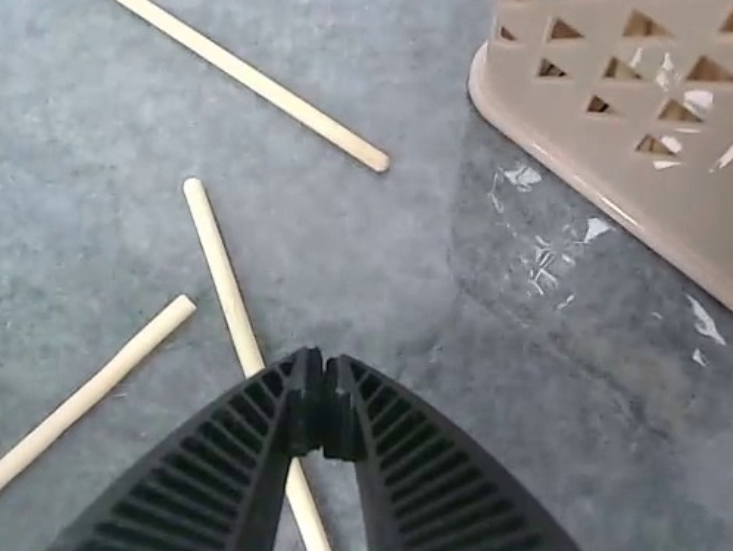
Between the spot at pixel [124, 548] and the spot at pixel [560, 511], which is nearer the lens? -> The spot at pixel [124, 548]
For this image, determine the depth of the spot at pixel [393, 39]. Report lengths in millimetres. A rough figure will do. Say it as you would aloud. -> Two hundred seventeen millimetres
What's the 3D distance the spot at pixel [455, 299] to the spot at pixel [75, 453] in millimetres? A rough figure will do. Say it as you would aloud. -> One hundred twelve millimetres
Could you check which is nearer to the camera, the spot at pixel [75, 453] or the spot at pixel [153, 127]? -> The spot at pixel [75, 453]
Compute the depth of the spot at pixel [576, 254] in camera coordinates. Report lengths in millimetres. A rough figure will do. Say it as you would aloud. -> One hundred ninety-one millimetres
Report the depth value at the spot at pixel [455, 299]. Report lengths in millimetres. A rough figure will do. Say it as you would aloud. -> One hundred eighty-nine millimetres
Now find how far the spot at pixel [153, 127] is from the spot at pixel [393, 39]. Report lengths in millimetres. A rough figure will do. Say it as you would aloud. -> Eighty-three millimetres
